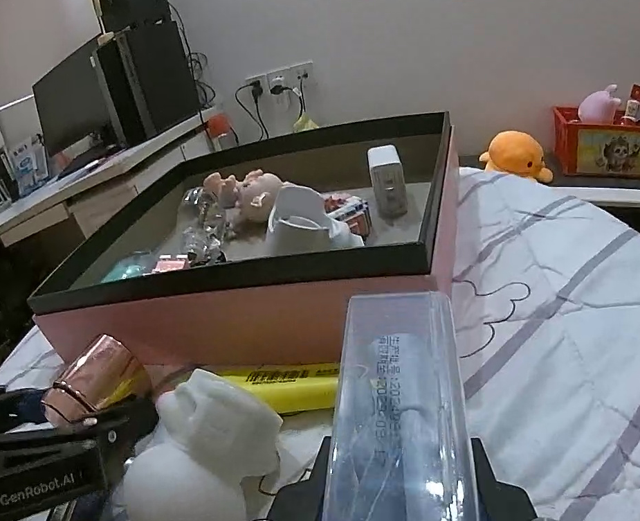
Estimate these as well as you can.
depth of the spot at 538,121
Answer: Roughly 1167 mm.
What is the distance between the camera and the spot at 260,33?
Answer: It's 1287 mm away.
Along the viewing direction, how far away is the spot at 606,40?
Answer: 954 mm from the camera.
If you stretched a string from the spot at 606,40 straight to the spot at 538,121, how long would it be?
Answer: roughly 364 mm
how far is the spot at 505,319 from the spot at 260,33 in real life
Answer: They're about 1391 mm apart.
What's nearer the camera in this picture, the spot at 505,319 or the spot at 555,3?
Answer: Should be the spot at 505,319.
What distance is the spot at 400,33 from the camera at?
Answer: Somewhere near 1167 mm.
